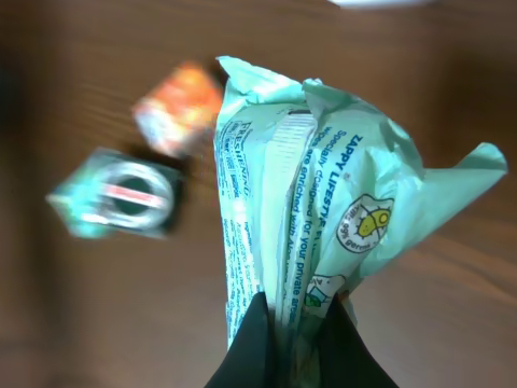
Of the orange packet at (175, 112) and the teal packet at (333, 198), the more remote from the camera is the orange packet.
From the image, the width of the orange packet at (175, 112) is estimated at 0.083 metres.
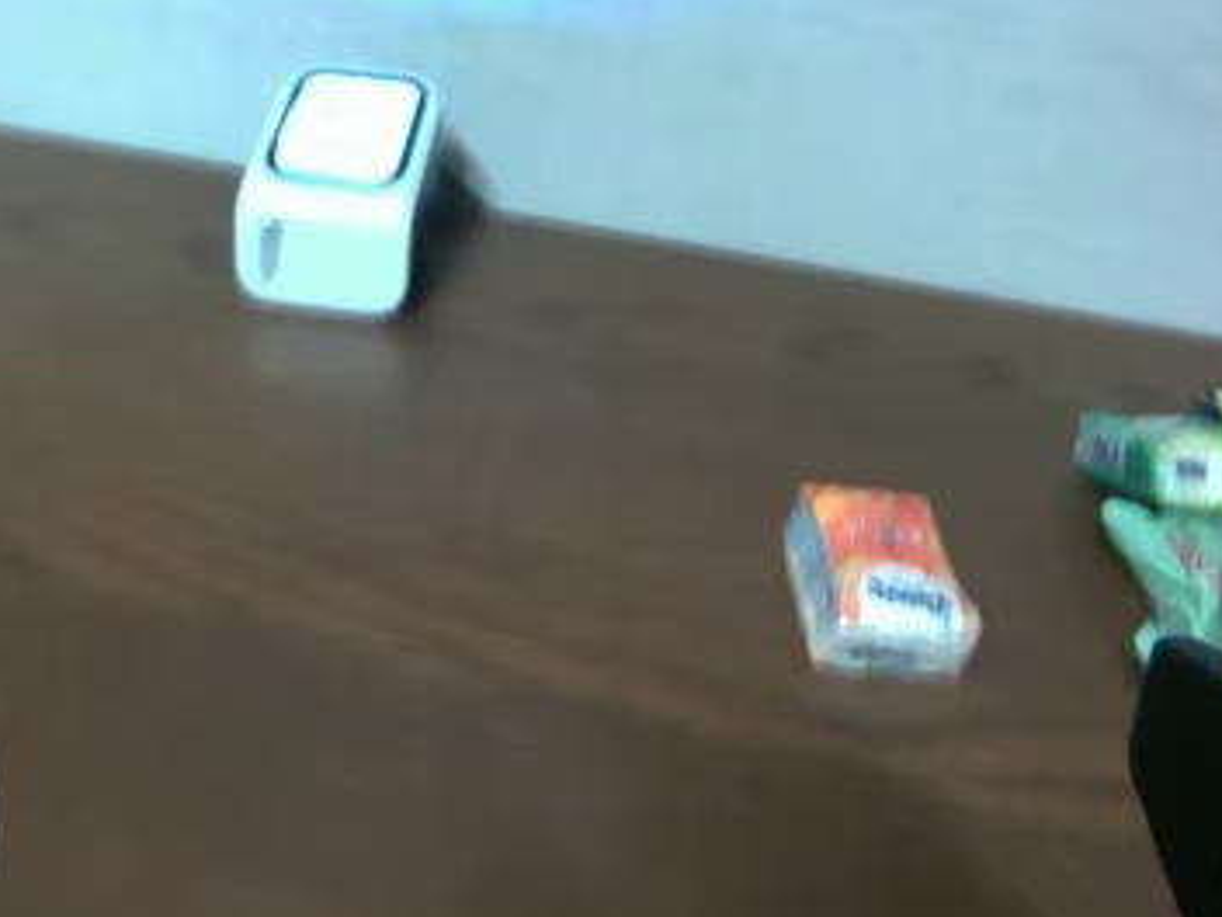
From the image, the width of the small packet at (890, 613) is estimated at 0.057 metres.
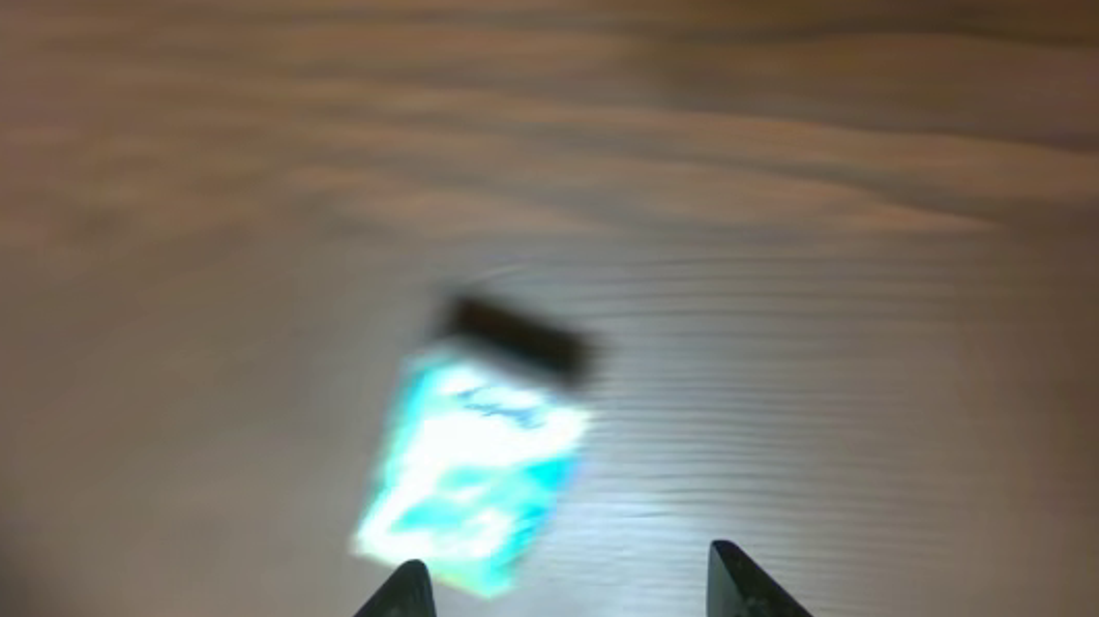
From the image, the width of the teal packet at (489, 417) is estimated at 0.064 metres.
